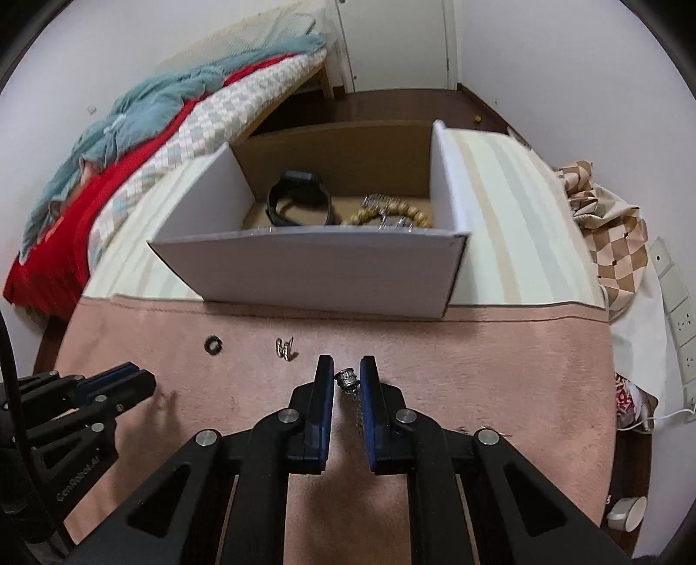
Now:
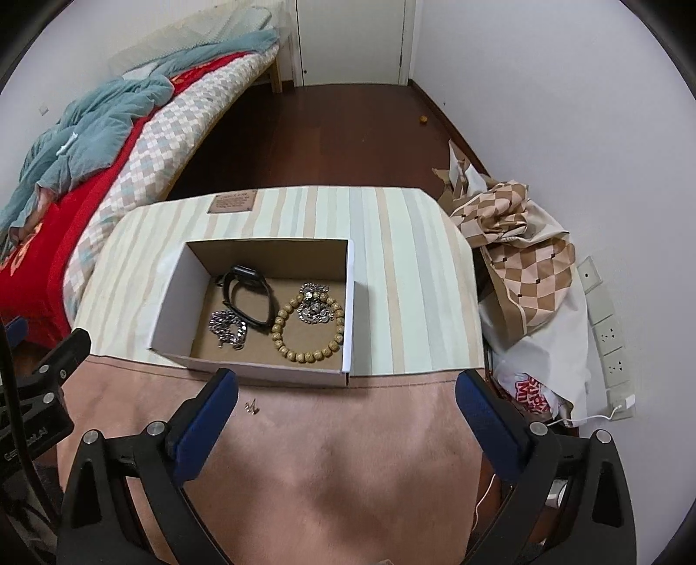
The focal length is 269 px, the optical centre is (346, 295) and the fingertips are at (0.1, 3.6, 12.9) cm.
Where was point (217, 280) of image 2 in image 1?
[262, 201]
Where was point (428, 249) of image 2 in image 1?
[518, 176]
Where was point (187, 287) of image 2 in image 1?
[222, 193]
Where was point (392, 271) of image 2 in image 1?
[483, 193]
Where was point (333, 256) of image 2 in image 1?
[412, 158]
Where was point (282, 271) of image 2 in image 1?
[345, 185]
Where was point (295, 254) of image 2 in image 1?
[363, 151]
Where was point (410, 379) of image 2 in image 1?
[529, 312]
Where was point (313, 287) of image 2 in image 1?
[388, 198]
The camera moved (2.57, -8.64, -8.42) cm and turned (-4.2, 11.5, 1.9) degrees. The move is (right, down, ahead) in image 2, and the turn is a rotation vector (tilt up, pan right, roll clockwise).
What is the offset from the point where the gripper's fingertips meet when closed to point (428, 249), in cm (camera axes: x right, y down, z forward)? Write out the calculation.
In image 1: (518, 176)
Lens distortion: too large to triangulate
Depth by eye: about 31.8 cm
Right of the camera: about 10.1 cm
Down from the camera: about -5.6 cm
From the fingertips = (right, down, depth) - fingertips = (10.1, -5.6, 31.8) - (0.1, 3.6, 12.9) = (10.0, -9.2, 18.9) cm
Would the fingertips close on that exact spot? no
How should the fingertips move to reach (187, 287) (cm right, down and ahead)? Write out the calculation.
In image 1: (222, 193)
Lens distortion: too large to triangulate
Depth by eye: about 25.2 cm
Right of the camera: about -17.0 cm
Down from the camera: about -0.8 cm
From the fingertips = (right, down, depth) - fingertips = (-17.0, -0.8, 25.2) - (0.1, 3.6, 12.9) = (-17.1, -4.4, 12.3) cm
Would the fingertips close on that exact spot? no
